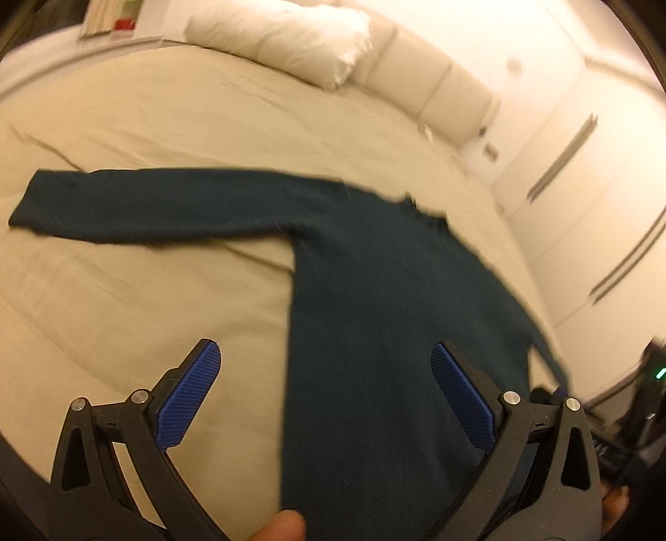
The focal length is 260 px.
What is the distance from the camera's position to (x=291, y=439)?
17.0 centimetres

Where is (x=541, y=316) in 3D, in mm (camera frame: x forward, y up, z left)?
(645, -158, -724)

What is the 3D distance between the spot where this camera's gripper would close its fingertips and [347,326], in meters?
0.135

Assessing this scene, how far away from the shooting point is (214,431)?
15.5cm

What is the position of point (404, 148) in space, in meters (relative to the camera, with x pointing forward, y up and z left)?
(0.906, 0.478, -0.300)

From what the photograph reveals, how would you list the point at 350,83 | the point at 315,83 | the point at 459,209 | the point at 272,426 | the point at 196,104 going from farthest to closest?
the point at 350,83 > the point at 315,83 > the point at 459,209 > the point at 196,104 > the point at 272,426

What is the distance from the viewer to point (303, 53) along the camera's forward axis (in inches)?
32.87

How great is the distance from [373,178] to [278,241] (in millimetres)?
374

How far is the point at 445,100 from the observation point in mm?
1536

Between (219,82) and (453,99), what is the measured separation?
1793mm

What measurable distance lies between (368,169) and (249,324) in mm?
497

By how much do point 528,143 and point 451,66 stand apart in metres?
1.154

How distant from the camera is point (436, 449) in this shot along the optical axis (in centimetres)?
21.0

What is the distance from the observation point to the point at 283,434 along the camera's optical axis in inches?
6.82

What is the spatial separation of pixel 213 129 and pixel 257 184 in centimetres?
19.8

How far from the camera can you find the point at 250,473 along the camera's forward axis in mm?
147

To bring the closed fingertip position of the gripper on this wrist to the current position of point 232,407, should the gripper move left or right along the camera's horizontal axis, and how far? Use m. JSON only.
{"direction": "left", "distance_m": 0.075}

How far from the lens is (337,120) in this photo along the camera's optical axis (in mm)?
754

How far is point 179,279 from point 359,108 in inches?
46.38

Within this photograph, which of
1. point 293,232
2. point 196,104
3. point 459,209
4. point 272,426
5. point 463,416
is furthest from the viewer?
point 459,209

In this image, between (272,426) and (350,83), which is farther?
(350,83)

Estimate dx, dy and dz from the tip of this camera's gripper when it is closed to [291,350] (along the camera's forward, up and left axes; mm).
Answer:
(90, -36, 33)

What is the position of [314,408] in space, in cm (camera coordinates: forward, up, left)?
(19.5, -11.6, 1.1)

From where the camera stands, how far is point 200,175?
302 mm

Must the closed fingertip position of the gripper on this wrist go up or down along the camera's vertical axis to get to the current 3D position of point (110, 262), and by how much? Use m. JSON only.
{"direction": "up", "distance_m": 0.042}

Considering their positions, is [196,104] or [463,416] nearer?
[463,416]

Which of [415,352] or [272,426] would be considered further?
[415,352]
